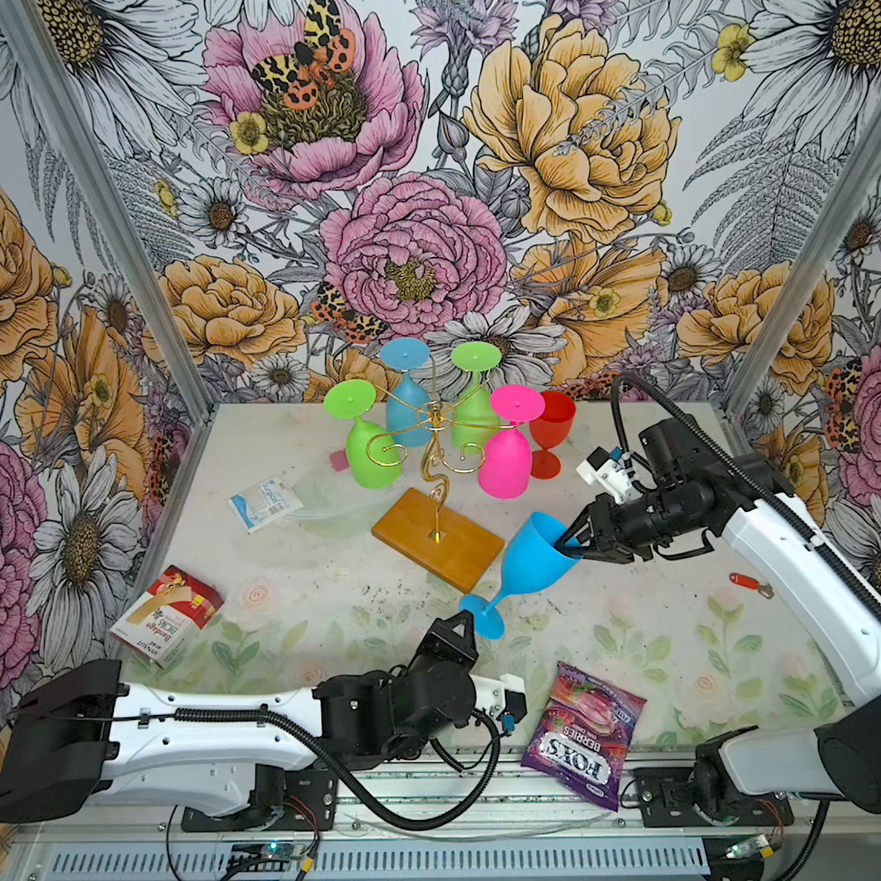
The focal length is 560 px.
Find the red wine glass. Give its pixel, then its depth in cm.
(553, 428), 104.2 cm
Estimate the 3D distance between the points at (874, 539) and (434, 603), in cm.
71.2
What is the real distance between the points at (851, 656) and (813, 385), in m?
0.741
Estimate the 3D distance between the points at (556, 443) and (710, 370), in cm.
43.6
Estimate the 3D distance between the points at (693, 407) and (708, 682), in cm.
63.5
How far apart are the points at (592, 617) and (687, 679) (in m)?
0.166
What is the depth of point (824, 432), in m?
1.000
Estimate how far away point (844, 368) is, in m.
0.948
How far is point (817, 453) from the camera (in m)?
1.019
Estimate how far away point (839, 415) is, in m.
0.959
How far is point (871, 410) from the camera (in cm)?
88.7
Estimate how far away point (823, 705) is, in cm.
84.3
